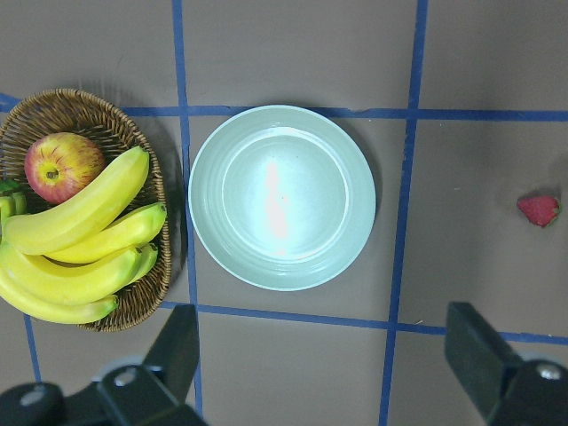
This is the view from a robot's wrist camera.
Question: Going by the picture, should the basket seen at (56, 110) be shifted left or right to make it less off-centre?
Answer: right

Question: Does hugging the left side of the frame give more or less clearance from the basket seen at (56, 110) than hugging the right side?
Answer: less

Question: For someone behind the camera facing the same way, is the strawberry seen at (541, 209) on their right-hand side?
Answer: yes

